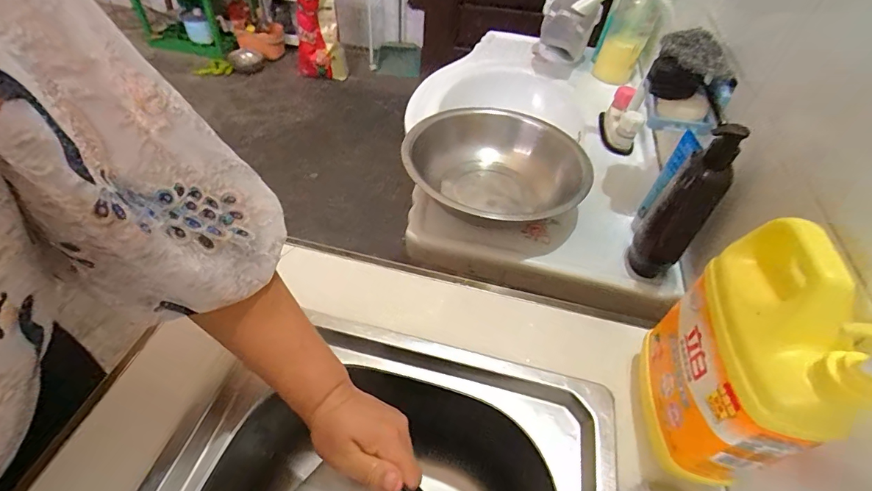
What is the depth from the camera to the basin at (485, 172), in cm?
66.0
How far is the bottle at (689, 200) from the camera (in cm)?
52.3
